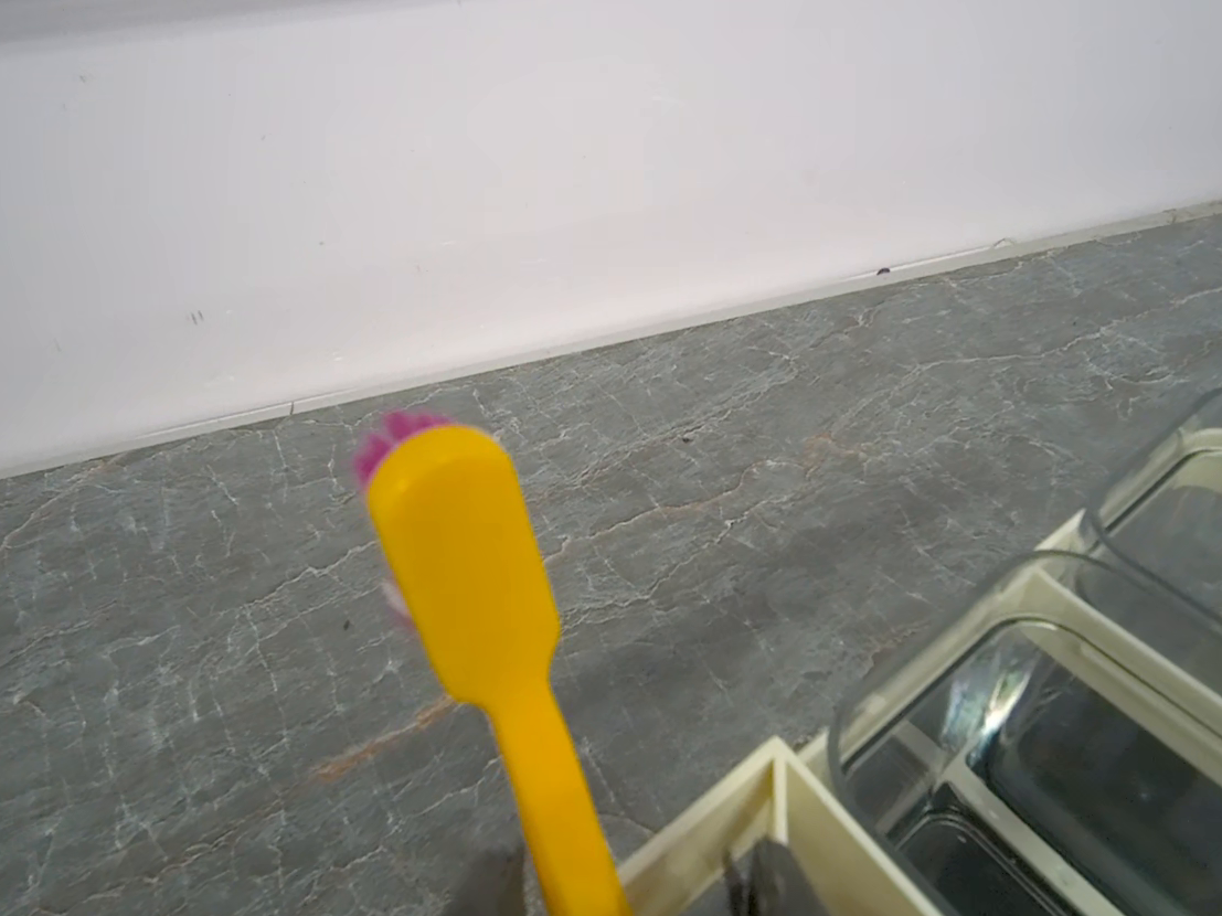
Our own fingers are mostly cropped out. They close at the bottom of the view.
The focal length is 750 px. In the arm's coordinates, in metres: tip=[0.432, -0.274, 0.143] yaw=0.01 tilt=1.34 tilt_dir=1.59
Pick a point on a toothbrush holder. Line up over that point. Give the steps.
Toothbrush holder: at (798, 813)
Spot straight below the gripper: (618, 890)
Gap right in the image: about 0.028 m
Gap up in the image: about 0.018 m
Image right, in the arm's axes = (cos(yaw), sin(yaw)) = (cos(0.01), sin(0.01)) = (1.000, 0.010)
Image up, in the arm's axes = (-sin(yaw), cos(yaw)) = (-0.010, 1.000)
Move = gap right * image right + gap up * image up = 0.028 * (1.000, 0.010) + 0.018 * (-0.010, 1.000) = (0.028, 0.018) m
Target = tip + move = (0.432, -0.274) + (0.028, 0.018) = (0.460, -0.256) m
Distance to move = sqrt(0.028^2 + 0.018^2) = 0.033 m
Lined up before moving (within 0.02 m)? 0.033 >= 0.02, so no
